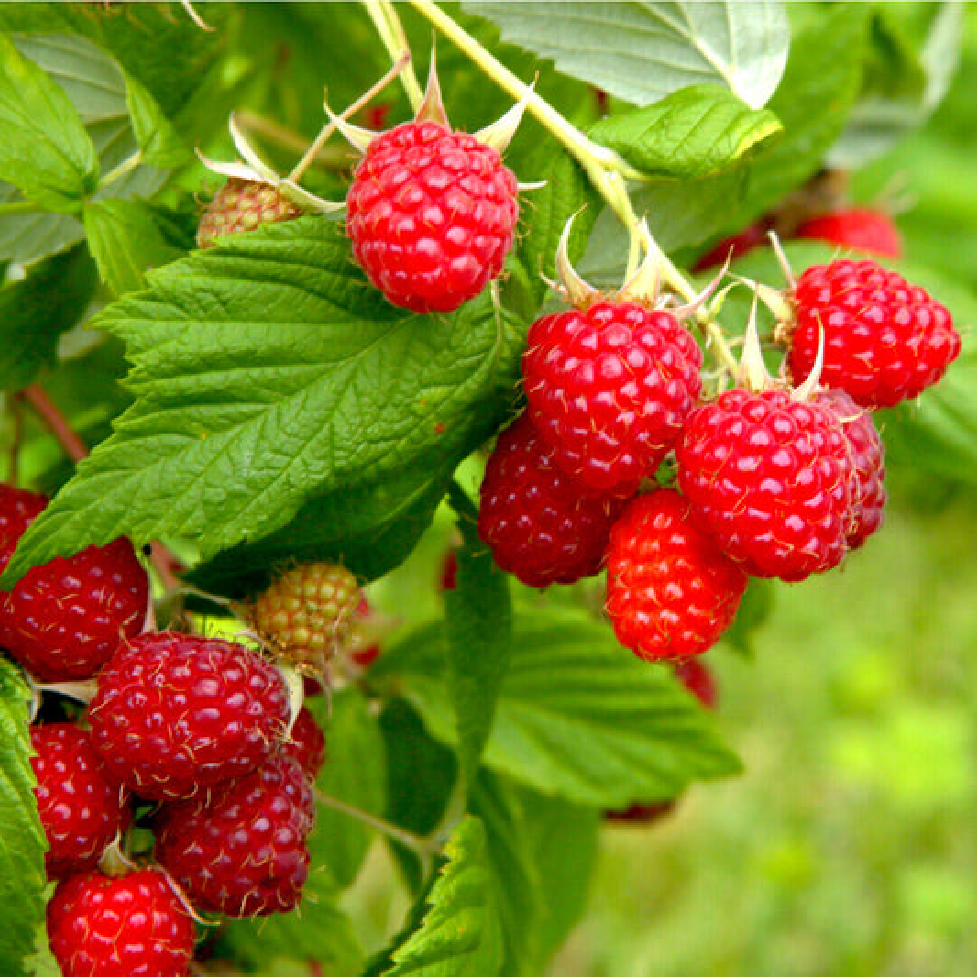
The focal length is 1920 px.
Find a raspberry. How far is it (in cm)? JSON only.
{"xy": [186, 713], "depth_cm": 19.7}
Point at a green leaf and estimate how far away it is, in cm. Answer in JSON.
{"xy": [570, 713], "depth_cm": 30.9}
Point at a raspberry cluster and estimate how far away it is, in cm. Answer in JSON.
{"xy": [710, 448], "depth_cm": 19.6}
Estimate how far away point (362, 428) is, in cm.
20.1
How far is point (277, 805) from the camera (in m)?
0.20
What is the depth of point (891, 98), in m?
0.32
